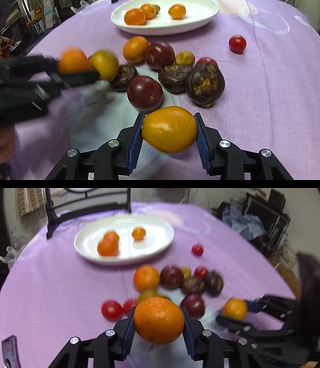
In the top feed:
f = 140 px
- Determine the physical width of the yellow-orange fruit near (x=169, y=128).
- About 4.0 centimetres
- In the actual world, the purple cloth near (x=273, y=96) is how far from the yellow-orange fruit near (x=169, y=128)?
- About 15.1 centimetres
